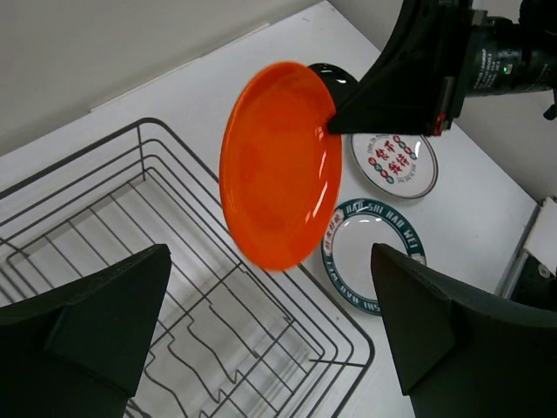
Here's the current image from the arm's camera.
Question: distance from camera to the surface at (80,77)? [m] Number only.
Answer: 0.462

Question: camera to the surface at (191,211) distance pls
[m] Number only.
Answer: 0.508

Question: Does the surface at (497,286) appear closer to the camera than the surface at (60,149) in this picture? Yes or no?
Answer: No.

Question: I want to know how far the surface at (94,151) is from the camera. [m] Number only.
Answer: 0.495

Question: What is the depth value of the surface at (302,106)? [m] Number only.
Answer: 0.267

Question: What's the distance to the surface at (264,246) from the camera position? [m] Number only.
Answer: 0.246

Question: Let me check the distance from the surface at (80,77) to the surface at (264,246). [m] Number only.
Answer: 0.400

